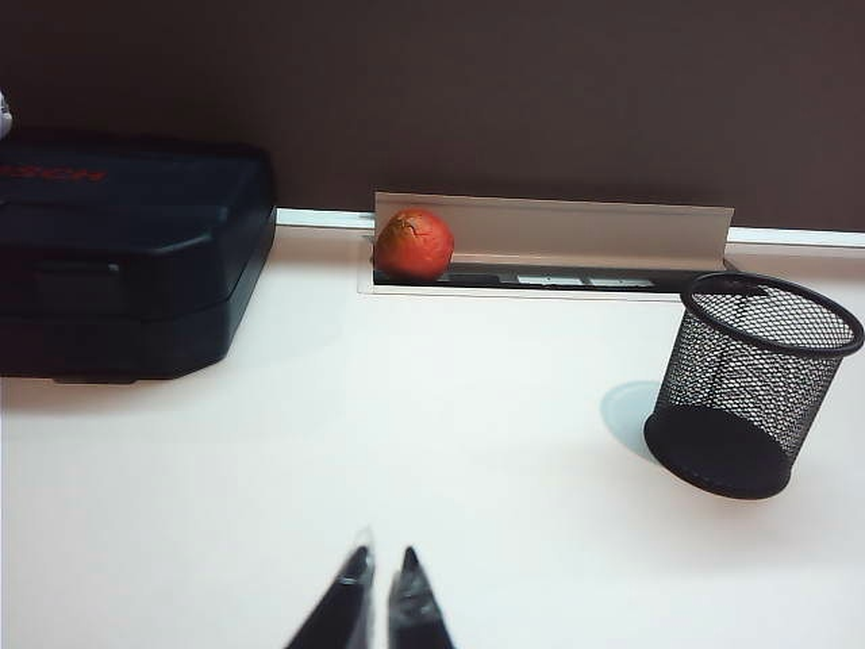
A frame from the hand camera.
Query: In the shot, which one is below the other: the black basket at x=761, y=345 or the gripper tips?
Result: The gripper tips.
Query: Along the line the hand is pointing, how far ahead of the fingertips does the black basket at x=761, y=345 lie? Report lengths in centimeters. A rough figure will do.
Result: Around 19 centimeters.
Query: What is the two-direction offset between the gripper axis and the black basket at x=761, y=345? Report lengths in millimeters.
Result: Right: 159 millimeters, down: 72 millimeters.
